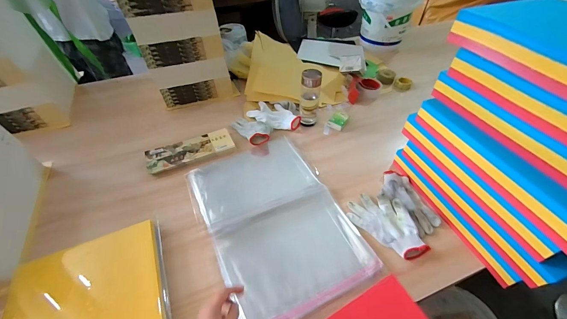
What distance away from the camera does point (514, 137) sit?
19.36 inches

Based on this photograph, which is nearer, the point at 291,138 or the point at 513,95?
the point at 513,95

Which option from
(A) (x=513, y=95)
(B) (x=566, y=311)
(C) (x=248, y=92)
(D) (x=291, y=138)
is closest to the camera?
(A) (x=513, y=95)

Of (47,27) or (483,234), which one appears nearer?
(483,234)

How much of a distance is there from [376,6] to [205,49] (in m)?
0.80

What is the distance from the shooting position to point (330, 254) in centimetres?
59.5

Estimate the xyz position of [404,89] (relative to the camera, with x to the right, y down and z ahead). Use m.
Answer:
(0.495, -0.288, 1.060)

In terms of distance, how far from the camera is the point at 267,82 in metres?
0.98

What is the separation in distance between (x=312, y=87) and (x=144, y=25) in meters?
0.54

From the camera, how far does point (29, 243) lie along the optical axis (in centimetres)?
62.3

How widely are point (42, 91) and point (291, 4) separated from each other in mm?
1119

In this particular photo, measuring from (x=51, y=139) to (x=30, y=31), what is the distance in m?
0.39

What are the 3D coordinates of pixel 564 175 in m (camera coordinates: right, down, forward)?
(0.473, 0.028, 0.435)

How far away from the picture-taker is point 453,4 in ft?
6.24

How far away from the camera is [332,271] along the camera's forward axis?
0.57 metres

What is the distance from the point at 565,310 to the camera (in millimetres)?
1174

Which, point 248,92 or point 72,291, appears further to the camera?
point 248,92

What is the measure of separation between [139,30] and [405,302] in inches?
38.10

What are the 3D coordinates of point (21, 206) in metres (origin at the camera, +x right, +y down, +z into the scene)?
(-0.686, 0.124, 0.677)

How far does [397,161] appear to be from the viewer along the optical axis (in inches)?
30.39

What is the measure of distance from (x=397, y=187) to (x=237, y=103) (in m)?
0.62

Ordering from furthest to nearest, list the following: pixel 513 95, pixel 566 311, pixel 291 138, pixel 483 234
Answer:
pixel 566 311 > pixel 291 138 > pixel 483 234 > pixel 513 95

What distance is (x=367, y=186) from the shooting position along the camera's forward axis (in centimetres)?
72.5
